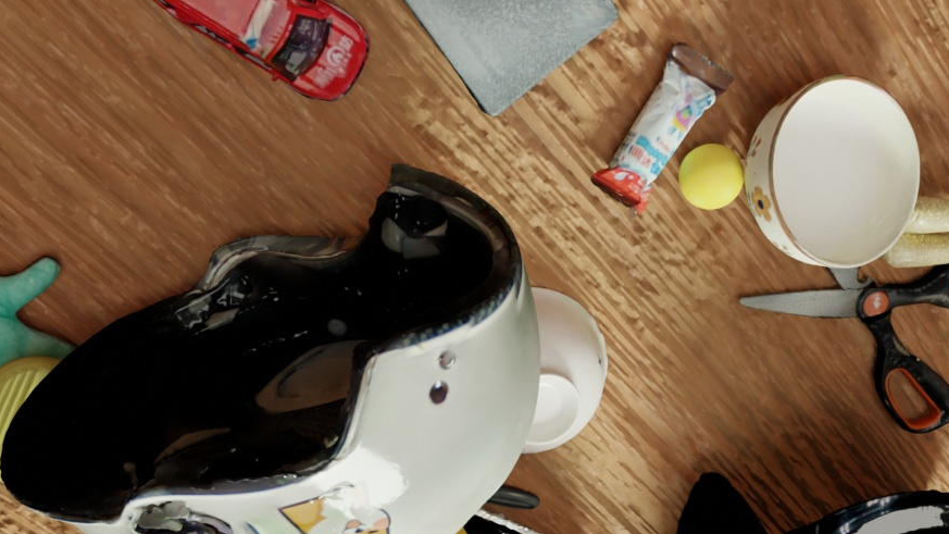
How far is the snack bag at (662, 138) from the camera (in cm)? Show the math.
Edge pixels: (706, 56), (610, 196)
Physical span ≈ 10.4 cm
Apparent span = sqrt((706 - 610)^2 + (196 - 56)^2) = 170 px
Focal length ≈ 1000 px
Depth = focal length * physical span / apparent span = 1000 * 10.4 / 170 = 61.2 cm
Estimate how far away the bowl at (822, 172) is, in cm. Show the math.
Edge pixels: (834, 76), (835, 268)
Physical span ≈ 11.9 cm
Apparent span = sqrt((835 - 834)^2 + (268 - 76)^2) = 192 px
Depth = focal length * physical span / apparent span = 1000 * 11.9 / 192 = 62.0 cm
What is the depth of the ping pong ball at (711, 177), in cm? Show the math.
Edge pixels: (711, 143), (711, 210)
Physical span ≈ 4.2 cm
Apparent span = 210 - 143 = 67 px
Depth = focal length * physical span / apparent span = 1000 * 4.2 / 67 = 62.7 cm
